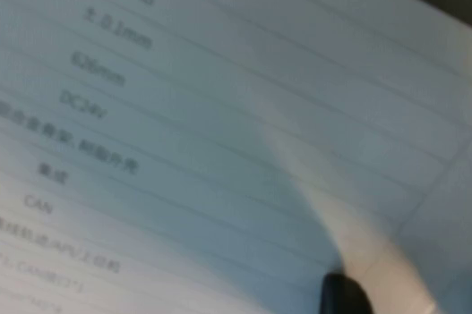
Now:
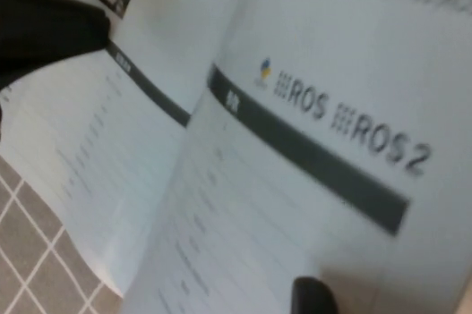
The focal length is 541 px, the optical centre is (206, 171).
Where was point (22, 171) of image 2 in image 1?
out of view
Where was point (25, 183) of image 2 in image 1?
out of view
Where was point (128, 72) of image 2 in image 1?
out of view
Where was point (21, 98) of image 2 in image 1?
out of view
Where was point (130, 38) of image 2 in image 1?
out of view
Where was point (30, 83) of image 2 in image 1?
out of view
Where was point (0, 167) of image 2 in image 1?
out of view
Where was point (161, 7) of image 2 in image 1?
out of view
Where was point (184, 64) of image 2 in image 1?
out of view
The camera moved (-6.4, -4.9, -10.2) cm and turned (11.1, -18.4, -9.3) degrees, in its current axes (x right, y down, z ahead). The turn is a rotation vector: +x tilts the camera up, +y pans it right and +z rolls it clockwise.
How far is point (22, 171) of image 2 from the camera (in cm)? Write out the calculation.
Match in image 1: out of view, so can't triangulate
Depth ≈ 38.3 cm
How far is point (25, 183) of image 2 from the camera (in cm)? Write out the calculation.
Match in image 1: out of view, so can't triangulate
Depth ≈ 38.2 cm
